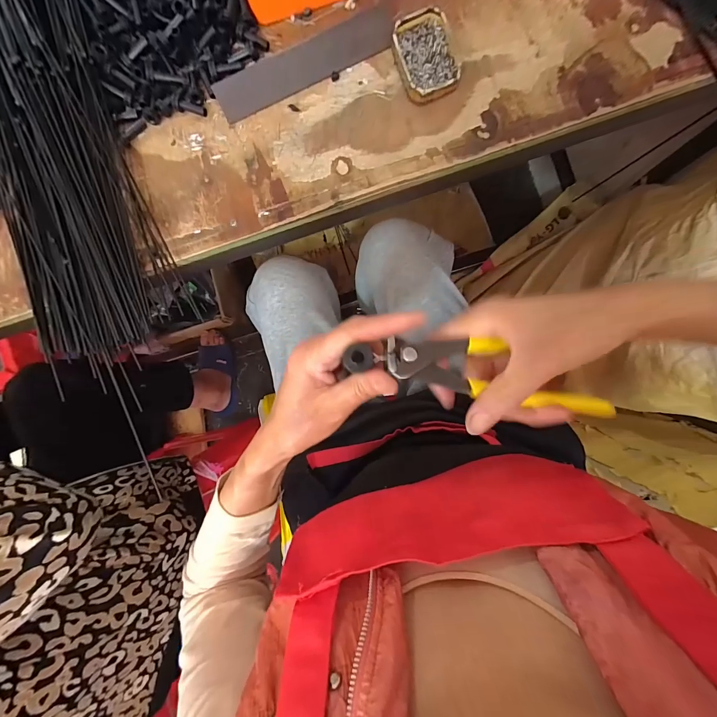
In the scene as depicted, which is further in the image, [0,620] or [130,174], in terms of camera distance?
[130,174]

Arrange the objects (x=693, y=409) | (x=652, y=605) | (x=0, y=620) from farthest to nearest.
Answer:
(x=693, y=409), (x=0, y=620), (x=652, y=605)

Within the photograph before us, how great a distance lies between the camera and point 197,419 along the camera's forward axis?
1.151 m

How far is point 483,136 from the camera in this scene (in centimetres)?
37.5

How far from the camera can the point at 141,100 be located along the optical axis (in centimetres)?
39.7

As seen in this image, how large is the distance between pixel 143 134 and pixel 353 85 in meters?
0.267

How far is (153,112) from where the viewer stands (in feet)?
1.318

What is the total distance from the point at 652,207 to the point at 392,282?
0.458 m

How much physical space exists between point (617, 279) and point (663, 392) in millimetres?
200

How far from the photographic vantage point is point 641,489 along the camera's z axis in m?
0.537

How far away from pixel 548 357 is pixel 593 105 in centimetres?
34.9

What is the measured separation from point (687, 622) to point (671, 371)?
51.2 centimetres

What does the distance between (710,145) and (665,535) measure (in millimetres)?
692

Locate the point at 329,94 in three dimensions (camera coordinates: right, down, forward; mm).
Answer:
(-35, -316, 394)

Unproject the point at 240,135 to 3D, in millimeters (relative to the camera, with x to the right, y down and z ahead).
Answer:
(-144, -272, 403)

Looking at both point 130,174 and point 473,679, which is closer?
point 473,679

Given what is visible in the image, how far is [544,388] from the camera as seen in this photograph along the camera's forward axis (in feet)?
2.670

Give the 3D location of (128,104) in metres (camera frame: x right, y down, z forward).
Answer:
(-0.282, -0.311, 0.404)

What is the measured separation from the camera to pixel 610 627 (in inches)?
6.09

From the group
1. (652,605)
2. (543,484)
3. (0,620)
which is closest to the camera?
(652,605)

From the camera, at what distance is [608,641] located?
151mm

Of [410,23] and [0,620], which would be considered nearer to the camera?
[0,620]

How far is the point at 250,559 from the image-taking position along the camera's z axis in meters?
0.349
